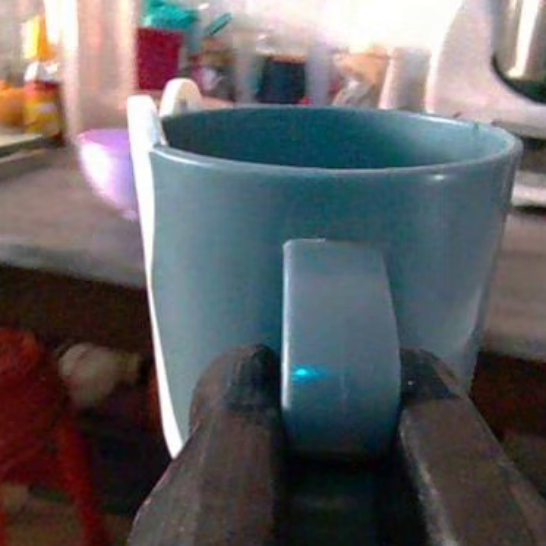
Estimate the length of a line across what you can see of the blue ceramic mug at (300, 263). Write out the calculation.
Physical span ≈ 7.2 cm
Endpoints: (147, 267), (494, 260)
Span in pixels = sqrt((494 - 147)^2 + (267 - 260)^2) = 347 px
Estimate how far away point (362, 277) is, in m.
0.087
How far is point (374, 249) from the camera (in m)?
0.094
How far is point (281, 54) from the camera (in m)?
0.941
